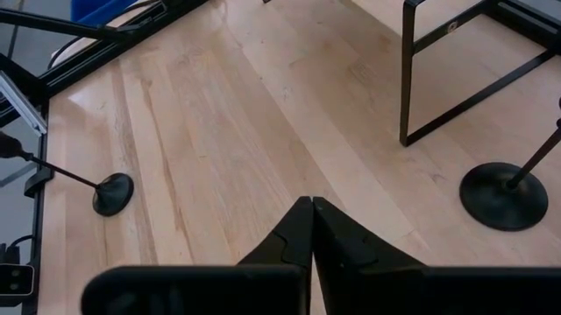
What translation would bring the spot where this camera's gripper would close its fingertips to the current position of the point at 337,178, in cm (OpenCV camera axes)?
(5.6, 0.3, 23.2)

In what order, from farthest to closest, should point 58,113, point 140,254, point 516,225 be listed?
point 58,113
point 140,254
point 516,225

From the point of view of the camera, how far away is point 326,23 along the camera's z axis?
18.68 inches

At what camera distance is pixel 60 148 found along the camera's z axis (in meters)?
0.542

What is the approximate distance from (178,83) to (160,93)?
3.8cm

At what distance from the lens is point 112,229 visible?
1.335 ft

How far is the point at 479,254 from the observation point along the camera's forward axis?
10.36 inches

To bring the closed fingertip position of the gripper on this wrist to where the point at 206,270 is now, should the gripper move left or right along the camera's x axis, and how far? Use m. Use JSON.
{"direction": "left", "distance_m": 0.020}

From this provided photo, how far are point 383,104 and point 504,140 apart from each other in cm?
13.6

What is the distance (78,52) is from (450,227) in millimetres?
816

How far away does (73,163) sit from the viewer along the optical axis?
50.8 cm

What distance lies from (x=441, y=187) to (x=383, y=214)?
0.221 ft

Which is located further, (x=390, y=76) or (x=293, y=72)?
(x=293, y=72)

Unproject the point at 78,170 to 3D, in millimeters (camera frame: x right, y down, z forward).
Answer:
(-358, 17, 494)

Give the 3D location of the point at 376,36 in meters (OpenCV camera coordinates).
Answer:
(0.143, -0.188, 0.427)

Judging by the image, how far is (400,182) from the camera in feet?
1.036

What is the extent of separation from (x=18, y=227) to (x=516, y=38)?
79.3cm

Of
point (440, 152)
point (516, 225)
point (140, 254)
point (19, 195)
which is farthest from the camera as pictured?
point (19, 195)

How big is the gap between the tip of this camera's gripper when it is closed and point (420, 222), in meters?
0.229

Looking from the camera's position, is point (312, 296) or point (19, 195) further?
point (19, 195)

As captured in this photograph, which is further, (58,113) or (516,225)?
(58,113)

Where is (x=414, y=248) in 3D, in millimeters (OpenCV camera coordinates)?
(132, 89, 282)

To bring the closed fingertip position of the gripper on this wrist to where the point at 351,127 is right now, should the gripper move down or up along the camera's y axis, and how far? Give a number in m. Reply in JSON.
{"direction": "up", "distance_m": 0.061}

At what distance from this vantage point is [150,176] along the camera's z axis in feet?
1.424

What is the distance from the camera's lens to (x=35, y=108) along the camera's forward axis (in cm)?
62.4

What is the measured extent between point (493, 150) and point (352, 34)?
262 millimetres

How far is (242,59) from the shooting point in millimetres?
497
